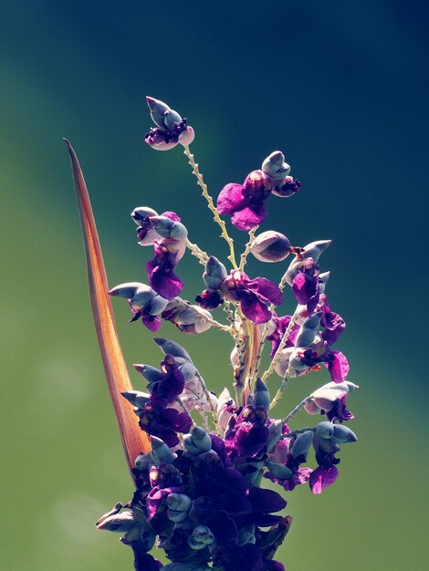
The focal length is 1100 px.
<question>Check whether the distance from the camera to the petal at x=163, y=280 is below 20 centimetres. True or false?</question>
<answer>False</answer>
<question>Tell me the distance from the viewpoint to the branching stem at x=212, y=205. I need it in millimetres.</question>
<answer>343 millimetres</answer>
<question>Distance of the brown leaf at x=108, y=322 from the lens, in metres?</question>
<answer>0.353 metres</answer>
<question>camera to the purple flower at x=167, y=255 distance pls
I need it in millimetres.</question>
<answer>327 millimetres</answer>
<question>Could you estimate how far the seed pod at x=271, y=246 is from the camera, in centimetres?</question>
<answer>32.8 centimetres</answer>
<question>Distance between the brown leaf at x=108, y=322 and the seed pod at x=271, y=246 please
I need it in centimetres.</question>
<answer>6.2 centimetres</answer>
